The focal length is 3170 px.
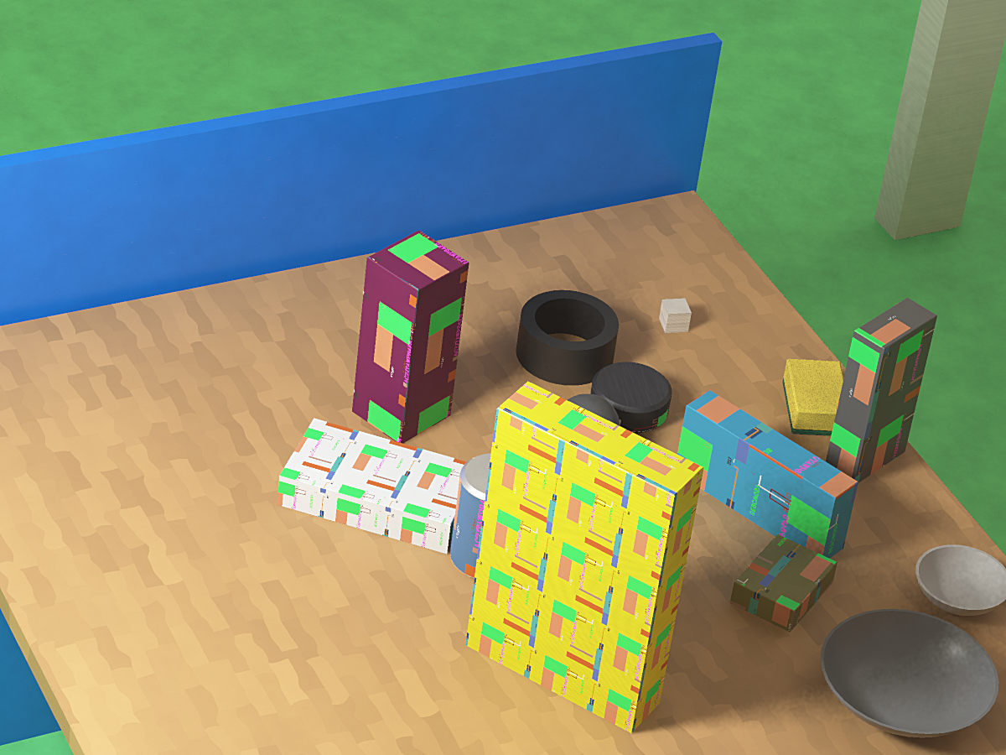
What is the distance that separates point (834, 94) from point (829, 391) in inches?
70.83

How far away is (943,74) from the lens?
4.62 meters

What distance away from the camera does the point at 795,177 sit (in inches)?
192.95

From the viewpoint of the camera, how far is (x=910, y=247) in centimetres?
478.6

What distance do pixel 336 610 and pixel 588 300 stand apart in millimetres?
536

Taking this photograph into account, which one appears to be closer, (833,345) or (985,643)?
(985,643)

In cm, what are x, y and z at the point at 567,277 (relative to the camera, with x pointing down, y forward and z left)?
(-11.2, 354.2, -7.3)

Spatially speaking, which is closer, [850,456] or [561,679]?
[561,679]

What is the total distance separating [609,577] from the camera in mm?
2896

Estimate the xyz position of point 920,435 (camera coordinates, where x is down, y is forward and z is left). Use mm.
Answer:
(81, 4427, -583)

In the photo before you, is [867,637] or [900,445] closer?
[867,637]

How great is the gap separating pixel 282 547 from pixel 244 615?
0.353ft

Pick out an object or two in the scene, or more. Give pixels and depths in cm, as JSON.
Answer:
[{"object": "bowl", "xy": [961, 580], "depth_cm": 319.9}]

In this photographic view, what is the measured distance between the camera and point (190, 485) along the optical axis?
3.19 meters

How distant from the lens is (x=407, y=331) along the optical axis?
3193mm

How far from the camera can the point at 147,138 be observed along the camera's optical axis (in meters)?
3.32

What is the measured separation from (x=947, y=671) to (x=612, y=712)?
34.6 cm

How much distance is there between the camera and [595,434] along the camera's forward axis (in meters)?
2.86
